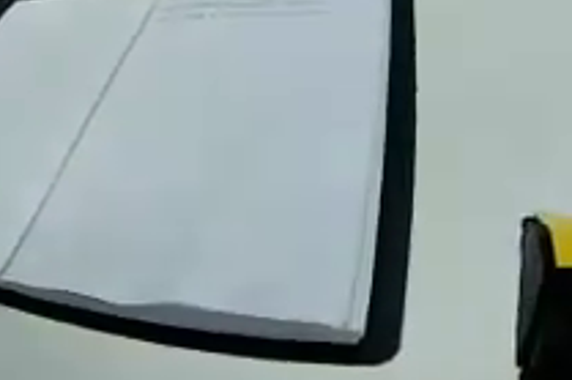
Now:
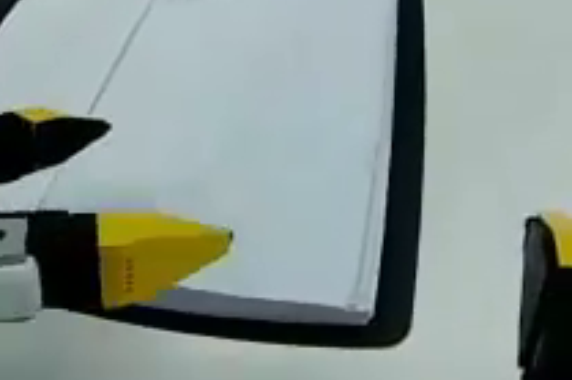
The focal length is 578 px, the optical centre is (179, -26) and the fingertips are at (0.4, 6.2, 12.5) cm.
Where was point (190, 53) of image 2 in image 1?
[184, 72]
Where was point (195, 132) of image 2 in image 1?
[189, 151]
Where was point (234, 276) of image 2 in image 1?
[227, 293]
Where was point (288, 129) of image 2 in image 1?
[282, 153]
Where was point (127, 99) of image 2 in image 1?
[121, 115]
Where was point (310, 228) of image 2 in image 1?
[302, 249]
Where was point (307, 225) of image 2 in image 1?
[300, 247]
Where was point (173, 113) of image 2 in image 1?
[166, 131]
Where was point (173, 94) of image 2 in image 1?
[167, 112]
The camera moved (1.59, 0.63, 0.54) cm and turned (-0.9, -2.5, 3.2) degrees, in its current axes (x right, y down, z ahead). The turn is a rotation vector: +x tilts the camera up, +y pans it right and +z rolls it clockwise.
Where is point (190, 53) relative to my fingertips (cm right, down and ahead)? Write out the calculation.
Match in image 1: (184, 72)
Lens distortion: small
Corrected for the turn = (184, 72) rotated by (0.9, 2.5, -3.2) degrees = (214, 62)
Disparity in x = 214 − 190 = 24 px
Pixels from centre = 214 − 179 = 35 px
Depth = (focal length × move right − pixels from centre × move ahead) ÷ disparity = (578 × 1.59 − 35 × 0.54) ÷ 24 = (919.02 − 18.9) ÷ 24 = 900.12 ÷ 24 = 37.5 cm
Right of the camera = (x − centre x) × depth ÷ focal length = (190 − 179) × 37.5 ÷ 578 = 0.7 cm
Down from the camera = (y − centre y) × depth ÷ focal length = (53 − (-26)) × 37.5 ÷ 578 = 5.1 cm
From the fingertips = (right, down, depth) − fingertips = (0.7, 5.1, 37.5) − (0.4, 6.2, 12.5) = (0.3, -1.1, 25.0) cm
Would the fingertips close on that exact spot? no
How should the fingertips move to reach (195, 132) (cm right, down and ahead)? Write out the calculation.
Match in image 1: (189, 151)
Lens distortion: small
Corrected for the turn = (189, 151) rotated by (0.9, 2.5, -3.2) degrees = (224, 140)
Disparity in x = 224 − 195 = 29 px
Pixels from centre = 224 − 179 = 45 px
Depth = (focal length × move right − pixels from centre × move ahead) ÷ disparity = (578 × 1.59 − 45 × 0.54) ÷ 29 = (919.02 − 24.3) ÷ 29 = 894.72 ÷ 29 = 30.9 cm
Right of the camera ≈ 0.9 cm
Down from the camera ≈ 8.7 cm
From the fingertips = (right, down, depth) − fingertips = (0.9, 8.7, 30.9) − (0.4, 6.2, 12.5) = (0.5, 2.5, 18.4) cm
Would the fingertips close on that exact spot? no
